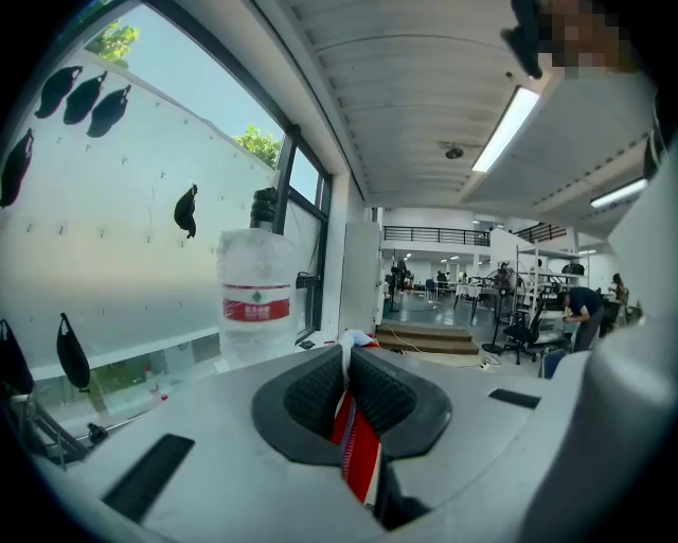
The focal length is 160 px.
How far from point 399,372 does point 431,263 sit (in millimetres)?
7372

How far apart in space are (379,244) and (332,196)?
93.9 cm

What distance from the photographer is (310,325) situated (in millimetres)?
2036

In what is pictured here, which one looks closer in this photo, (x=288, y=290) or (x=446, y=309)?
(x=288, y=290)

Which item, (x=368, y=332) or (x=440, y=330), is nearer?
(x=368, y=332)

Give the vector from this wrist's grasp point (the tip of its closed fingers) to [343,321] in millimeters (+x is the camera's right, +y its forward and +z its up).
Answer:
(-2, 1858, -616)

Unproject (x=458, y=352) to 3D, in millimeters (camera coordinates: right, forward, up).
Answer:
(1834, 2055, -1335)

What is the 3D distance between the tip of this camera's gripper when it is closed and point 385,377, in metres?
0.04

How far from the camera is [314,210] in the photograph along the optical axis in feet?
5.77

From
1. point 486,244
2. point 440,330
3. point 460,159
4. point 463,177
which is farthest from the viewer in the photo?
point 486,244

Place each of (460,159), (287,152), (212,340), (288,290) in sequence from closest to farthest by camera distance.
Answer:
(288,290) → (212,340) → (287,152) → (460,159)

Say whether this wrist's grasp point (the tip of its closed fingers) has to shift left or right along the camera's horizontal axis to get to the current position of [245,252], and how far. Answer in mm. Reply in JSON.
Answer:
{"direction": "left", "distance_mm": 268}

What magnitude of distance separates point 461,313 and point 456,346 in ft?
6.44

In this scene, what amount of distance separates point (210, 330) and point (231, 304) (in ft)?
2.28

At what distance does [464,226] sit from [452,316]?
4.74 meters

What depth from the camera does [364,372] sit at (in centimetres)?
8.5

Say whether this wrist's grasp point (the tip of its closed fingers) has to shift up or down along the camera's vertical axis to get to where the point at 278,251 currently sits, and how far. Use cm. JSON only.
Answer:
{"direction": "up", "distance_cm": 10.4}

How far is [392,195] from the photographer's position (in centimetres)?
299.5

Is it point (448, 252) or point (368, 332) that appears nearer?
point (368, 332)

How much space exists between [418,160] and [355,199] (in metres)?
1.14

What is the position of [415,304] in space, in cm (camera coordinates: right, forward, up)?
(214.4, 442.6, -105.7)

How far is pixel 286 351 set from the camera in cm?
46.9

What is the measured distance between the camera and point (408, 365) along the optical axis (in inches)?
2.95

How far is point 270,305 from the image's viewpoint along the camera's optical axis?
1.363 feet

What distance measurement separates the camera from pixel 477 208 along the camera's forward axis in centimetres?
244.4

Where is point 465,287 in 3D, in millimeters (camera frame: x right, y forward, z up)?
(3289, 3669, -504)

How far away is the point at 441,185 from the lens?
2.42 meters
